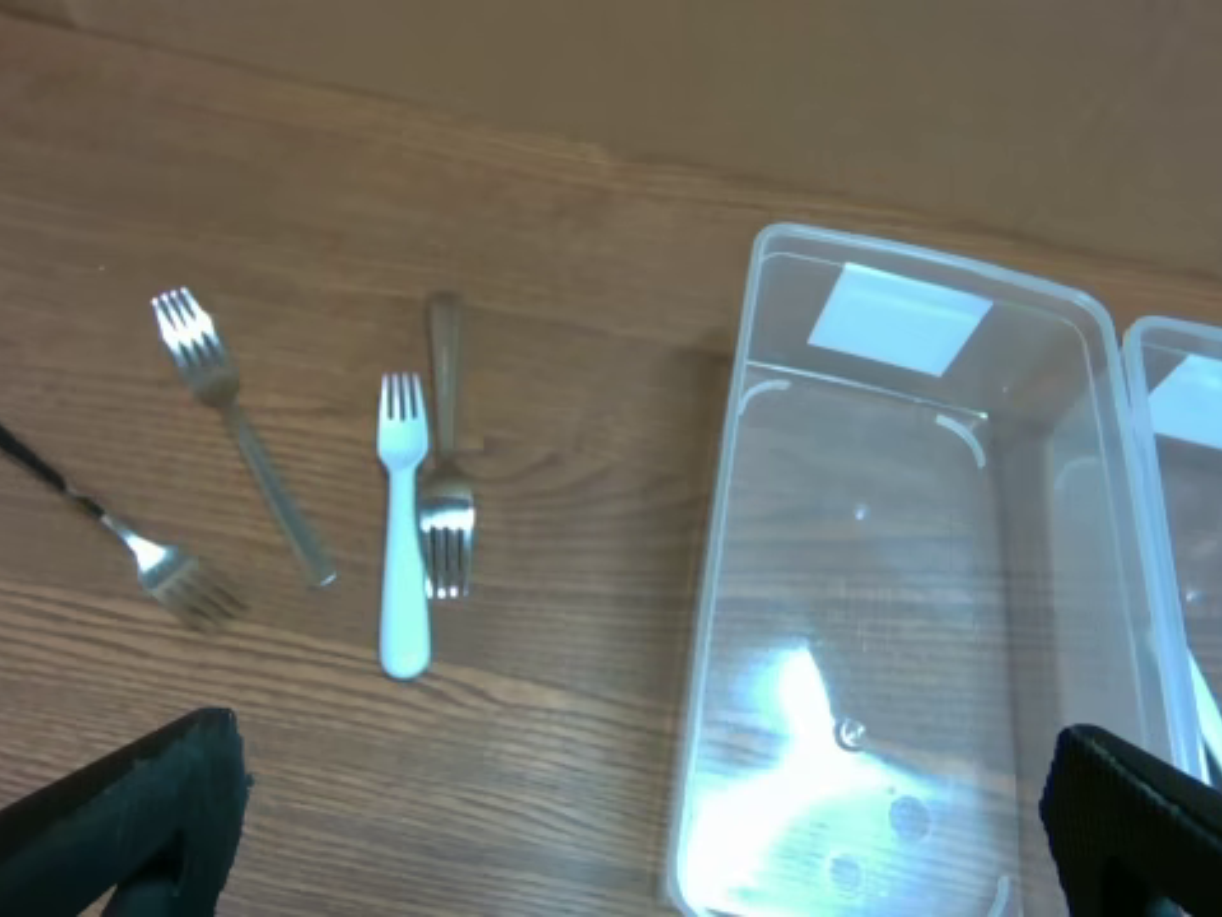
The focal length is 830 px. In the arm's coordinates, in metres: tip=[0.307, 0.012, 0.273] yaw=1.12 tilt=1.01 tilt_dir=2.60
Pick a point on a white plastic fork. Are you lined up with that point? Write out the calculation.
White plastic fork: at (400, 429)
Spot straight below the gripper: (536, 904)
Gap right in the picture ≈ -0.087 m
Gap up in the picture ≈ 0.216 m
Picture right, in the arm's axes = (cos(yaw), sin(yaw)) = (cos(1.12), sin(1.12)) = (0.436, 0.900)
Picture up, in the arm's axes = (-sin(yaw), cos(yaw)) = (-0.900, 0.436)
Move = gap right × picture right + gap up × picture up = -0.087 × (0.436, 0.900) + 0.216 × (-0.900, 0.436) = (-0.232, 0.016) m
Goal = tip + move = (0.307, 0.012) + (-0.232, 0.016) = (0.075, 0.028) m
Length of the move = √((-0.232)² + 0.016²) = 0.233 m
Lined up (within 0.02 m)? 0.233 ≥ 0.02, so no
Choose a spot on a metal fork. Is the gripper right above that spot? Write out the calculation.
Metal fork: at (192, 340)
Spot straight below the gripper: (536, 904)
Gap right in the picture ≈ -0.201 m
Gap up in the picture ≈ 0.256 m
Picture right, in the arm's axes = (cos(yaw), sin(yaw)) = (cos(1.12), sin(1.12)) = (0.436, 0.900)
Picture up, in the arm's axes = (-sin(yaw), cos(yaw)) = (-0.900, 0.436)
Move = gap right × picture right + gap up × picture up = -0.201 × (0.436, 0.900) + 0.256 × (-0.900, 0.436) = (-0.318, -0.069) m
Goal = tip + move = (0.307, 0.012) + (-0.318, -0.069) = (-0.011, -0.057) m
Length of the move = √((-0.318)² + (-0.069)²) = 0.325 m
Lined up (within 0.02 m)? 0.325 ≥ 0.02, so no
